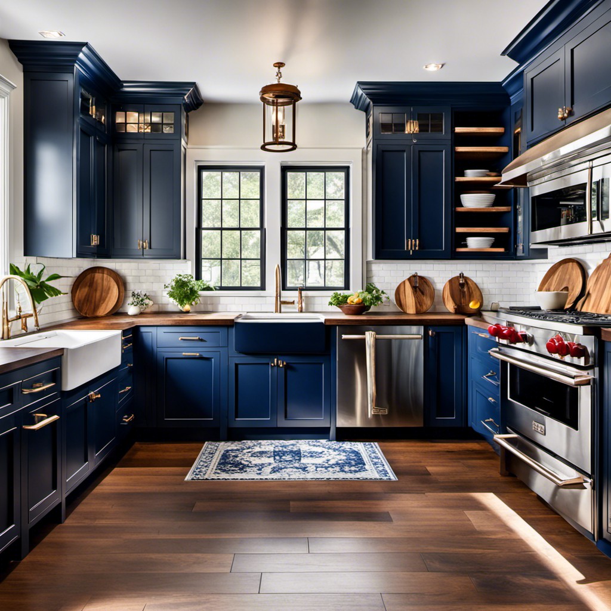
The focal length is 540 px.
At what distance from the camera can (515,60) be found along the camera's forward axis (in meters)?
3.88

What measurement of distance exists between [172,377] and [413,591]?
8.56 feet

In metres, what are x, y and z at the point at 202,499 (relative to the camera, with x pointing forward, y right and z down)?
(3.11, -0.59, 1.12)

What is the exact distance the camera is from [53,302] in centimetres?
416

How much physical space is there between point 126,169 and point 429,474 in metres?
3.39

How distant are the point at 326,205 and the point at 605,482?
3332mm

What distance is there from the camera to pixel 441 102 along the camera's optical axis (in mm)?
4578

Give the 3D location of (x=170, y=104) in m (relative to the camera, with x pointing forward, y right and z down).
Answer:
(4.54, -1.14, -1.69)

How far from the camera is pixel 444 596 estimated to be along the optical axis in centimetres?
213

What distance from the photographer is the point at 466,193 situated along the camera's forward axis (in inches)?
188

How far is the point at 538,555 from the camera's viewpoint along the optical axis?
246cm

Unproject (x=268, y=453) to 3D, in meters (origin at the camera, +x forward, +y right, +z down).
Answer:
(3.96, -0.27, 1.09)

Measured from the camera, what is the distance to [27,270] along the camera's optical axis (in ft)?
10.8

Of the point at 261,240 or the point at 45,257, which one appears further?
the point at 261,240

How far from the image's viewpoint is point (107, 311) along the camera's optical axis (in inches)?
184

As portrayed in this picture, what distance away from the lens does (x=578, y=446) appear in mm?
2607

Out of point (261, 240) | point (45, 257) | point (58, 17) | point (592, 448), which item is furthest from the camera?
point (261, 240)

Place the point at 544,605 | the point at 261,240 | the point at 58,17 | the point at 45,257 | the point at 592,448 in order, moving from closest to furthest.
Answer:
the point at 544,605 < the point at 592,448 < the point at 58,17 < the point at 45,257 < the point at 261,240

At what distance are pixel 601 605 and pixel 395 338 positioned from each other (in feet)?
7.83

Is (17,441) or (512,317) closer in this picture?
(17,441)

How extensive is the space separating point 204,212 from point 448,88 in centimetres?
239

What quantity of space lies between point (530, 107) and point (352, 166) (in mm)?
1657

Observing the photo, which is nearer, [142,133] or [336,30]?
[336,30]
